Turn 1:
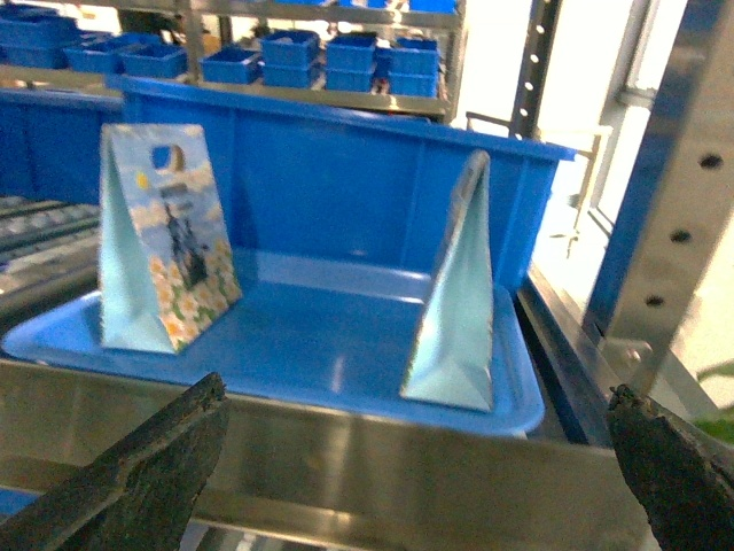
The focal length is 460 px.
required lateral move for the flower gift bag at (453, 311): right
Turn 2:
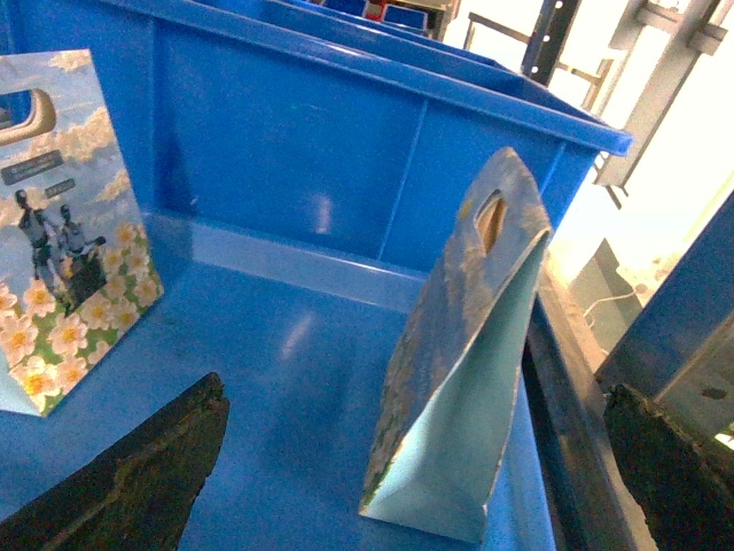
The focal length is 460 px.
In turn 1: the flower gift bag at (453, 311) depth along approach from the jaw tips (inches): 6.4
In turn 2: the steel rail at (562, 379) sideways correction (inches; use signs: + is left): -4.5
